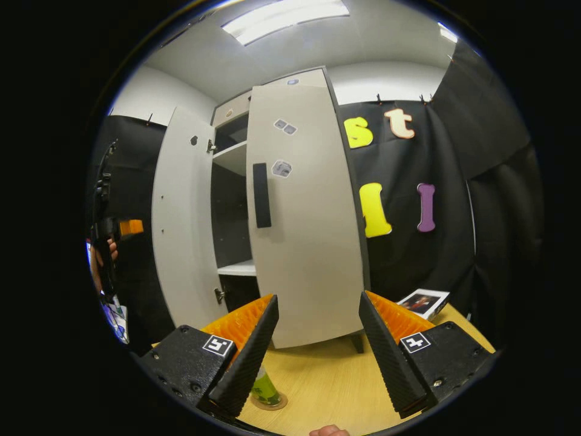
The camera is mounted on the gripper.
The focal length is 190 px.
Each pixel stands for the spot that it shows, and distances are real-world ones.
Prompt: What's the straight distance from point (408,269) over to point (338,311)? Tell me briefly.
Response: Straight-line distance, point (408,269) to point (338,311): 68.6 centimeters.

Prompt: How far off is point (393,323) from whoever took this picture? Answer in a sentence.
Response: From where the picture was taken, point (393,323) is about 8.1 centimeters away.

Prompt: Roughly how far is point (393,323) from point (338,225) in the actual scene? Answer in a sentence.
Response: The actual distance between point (393,323) and point (338,225) is close to 29.4 centimeters.

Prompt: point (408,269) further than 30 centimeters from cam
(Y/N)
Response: Y

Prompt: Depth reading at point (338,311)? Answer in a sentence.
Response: From the lens, point (338,311) is about 34.7 centimeters away.

